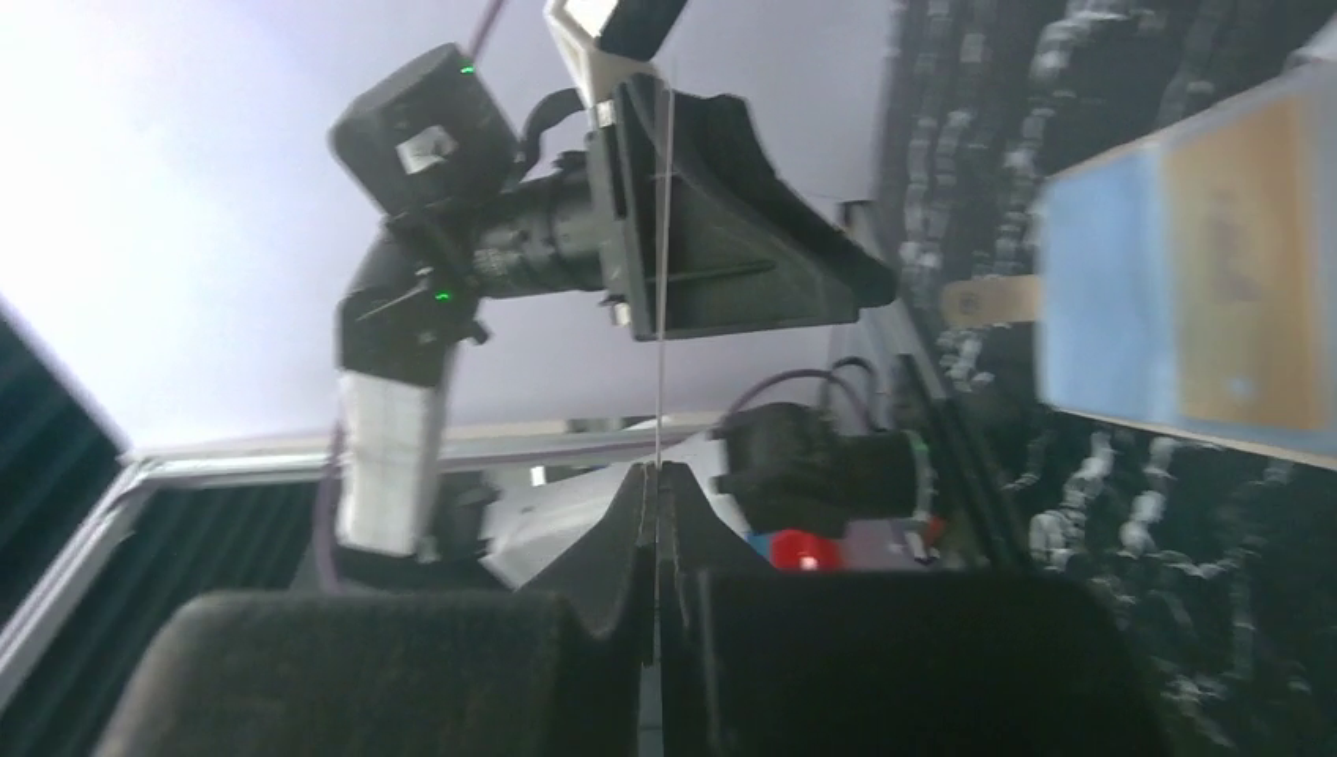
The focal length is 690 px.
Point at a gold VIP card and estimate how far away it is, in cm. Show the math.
Pixel: (1232, 169)
Edge pixels: (1231, 113), (1255, 425)
Size in the image = √((1255 − 1231)² + (425 − 113)²) = 313 px
Real size ≈ 8.9 cm
Distance from the camera = focal length × real size / size in the image = 690 × 8.9 / 313 = 19.6 cm
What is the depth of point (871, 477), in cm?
46.9
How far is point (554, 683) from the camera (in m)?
0.037
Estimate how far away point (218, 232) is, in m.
0.680
